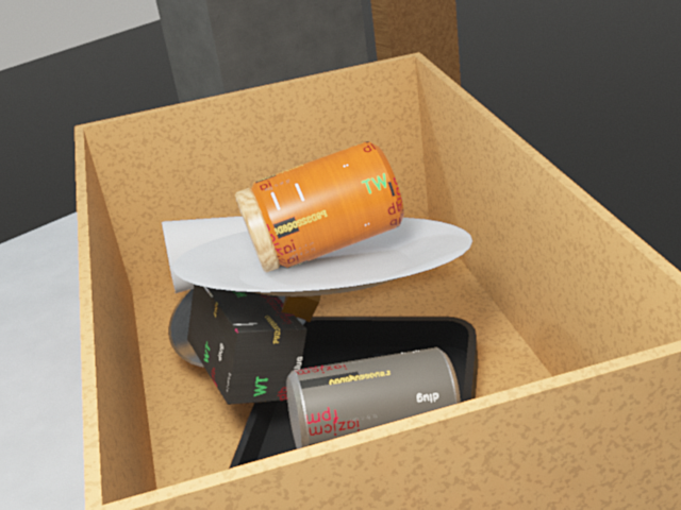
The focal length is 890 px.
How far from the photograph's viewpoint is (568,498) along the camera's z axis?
22.42 inches

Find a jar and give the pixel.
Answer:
(321, 206)

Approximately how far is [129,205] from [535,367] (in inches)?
19.35

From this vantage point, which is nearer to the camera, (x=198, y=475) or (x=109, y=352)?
(x=109, y=352)

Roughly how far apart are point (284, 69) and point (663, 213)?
1346 mm

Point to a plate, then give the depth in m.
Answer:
[332, 269], 0.782 m

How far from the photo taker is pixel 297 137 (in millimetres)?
1046

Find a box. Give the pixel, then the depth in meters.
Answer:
[245,342], 0.752 meters

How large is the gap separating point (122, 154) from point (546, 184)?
48.6 centimetres

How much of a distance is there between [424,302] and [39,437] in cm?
42.2

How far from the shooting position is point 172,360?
3.138ft

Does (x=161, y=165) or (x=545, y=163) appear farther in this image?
(x=161, y=165)

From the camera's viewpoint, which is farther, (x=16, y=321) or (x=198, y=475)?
(x=16, y=321)

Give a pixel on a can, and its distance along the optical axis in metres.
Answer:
(367, 394), 0.654 metres

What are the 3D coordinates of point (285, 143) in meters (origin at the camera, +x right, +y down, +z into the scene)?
(-0.064, -0.130, 1.046)

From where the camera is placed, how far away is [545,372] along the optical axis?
86.3cm

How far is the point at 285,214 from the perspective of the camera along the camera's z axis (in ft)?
2.453

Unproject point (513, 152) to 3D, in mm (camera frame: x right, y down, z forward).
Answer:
(157, -94, 814)

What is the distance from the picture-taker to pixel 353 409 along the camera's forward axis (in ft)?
2.133

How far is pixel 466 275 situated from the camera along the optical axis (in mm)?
1024

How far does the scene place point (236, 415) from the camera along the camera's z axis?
2.842 ft
